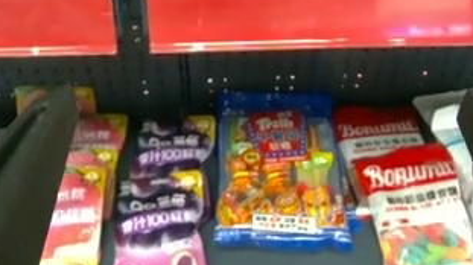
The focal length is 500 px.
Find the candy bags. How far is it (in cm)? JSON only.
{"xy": [279, 174], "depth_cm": 61.5}
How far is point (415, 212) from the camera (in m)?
0.59
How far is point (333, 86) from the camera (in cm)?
71.7
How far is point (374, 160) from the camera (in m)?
0.63
